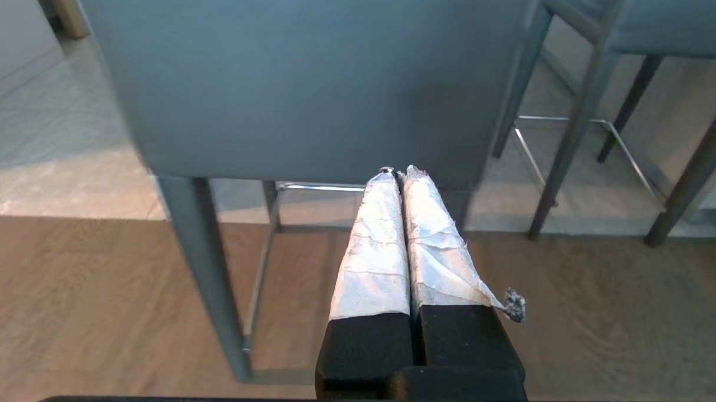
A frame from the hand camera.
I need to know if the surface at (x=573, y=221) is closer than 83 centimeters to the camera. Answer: no
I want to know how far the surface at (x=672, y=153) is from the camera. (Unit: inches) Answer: roughly 44.8 inches
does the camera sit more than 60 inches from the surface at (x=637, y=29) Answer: no
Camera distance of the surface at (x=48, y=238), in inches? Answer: roughly 40.8 inches
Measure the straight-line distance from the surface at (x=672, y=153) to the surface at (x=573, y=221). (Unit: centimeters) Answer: roughly 37.2 centimeters
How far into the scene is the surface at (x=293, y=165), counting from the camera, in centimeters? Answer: roughly 40.5 centimeters
